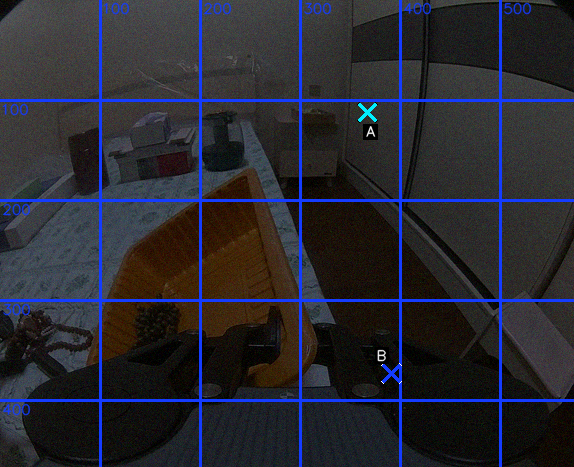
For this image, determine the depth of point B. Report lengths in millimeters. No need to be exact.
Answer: 67 millimeters.
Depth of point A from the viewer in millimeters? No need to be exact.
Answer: 1535 millimeters.
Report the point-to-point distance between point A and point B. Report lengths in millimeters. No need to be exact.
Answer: 1804 millimeters.
